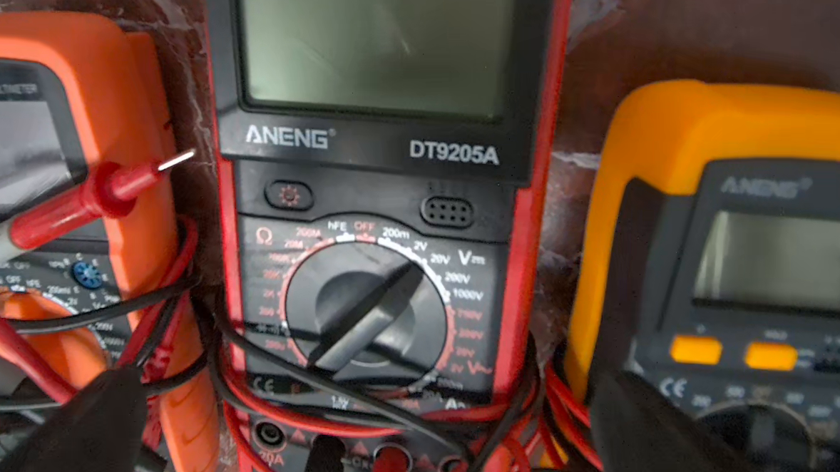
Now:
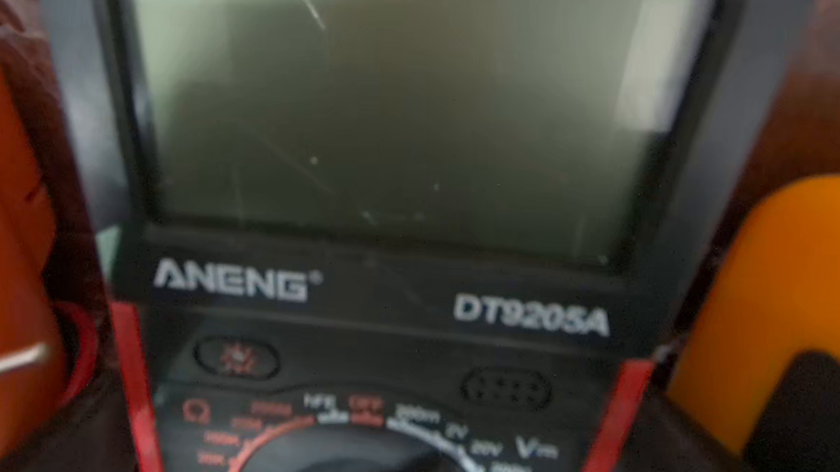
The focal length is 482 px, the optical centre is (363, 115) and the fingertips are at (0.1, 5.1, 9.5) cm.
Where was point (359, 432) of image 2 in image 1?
[361, 249]
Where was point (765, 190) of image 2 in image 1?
[621, 98]
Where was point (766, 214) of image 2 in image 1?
[619, 112]
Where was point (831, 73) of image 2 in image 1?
[669, 26]
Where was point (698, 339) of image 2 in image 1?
[593, 202]
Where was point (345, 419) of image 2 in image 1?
[352, 239]
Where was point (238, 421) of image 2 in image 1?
[289, 243]
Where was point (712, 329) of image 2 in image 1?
[596, 194]
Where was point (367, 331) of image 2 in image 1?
[362, 168]
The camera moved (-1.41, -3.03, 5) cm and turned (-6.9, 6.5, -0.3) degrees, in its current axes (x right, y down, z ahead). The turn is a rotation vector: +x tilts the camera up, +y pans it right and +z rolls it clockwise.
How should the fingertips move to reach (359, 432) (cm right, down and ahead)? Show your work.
Same point in image 1: (361, 249)
Lens distortion: small
Without the rotation = (361, 249) rotated by (6.9, -6.5, 0.3) degrees = (306, 189)
Shift in y = 189 − 432 = -243 px
Pixels from centre = 189 − 115 = 74 px
Depth = (focal length × move down − pixels from centre × move ahead) ÷ shift = (482 × (-3.03) − 74 × 5) ÷ (-243) = (-1460.46 − 370) ÷ (-243) = -1830.46 ÷ (-243) = 7.5 cm
Right of the camera ≈ -0.1 cm
Down from the camera ≈ 4.6 cm
From the fingertips = (right, down, depth) − fingertips = (-0.1, 4.6, 7.5) − (0.1, 5.1, 9.5) = (-0.2, -0.5, -2.0) cm
Between the fingers? maybe
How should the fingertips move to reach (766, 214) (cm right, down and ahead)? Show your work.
Same point in image 1: (619, 112)
Lens distortion: small
Without the rotation = (619, 112) rotated by (6.9, -6.5, 0.3) degrees = (554, 56)
Shift in x = 554 − 766 = -212 px
Pixels from centre = 554 − 363 = 191 px
Depth = (focal length × move right − pixels from centre × move ahead) ÷ shift = (482 × (-1.41) − 191 × 5) ÷ (-212) = (-679.62 − 955) ÷ (-212) = -1634.62 ÷ (-212) = 7.7 cm
Right of the camera = (x − centre x) × depth ÷ focal length = (766 − 363) × 7.7 ÷ 482 = 6.4 cm
Down from the camera = (y − centre y) × depth ÷ focal length = (214 − 115) × 7.7 ÷ 482 = 1.6 cm
From the fingertips = (right, down, depth) − fingertips = (6.4, 1.6, 7.7) − (0.1, 5.1, 9.5) = (6.3, -3.5, -1.8) cm
Between the fingers? no
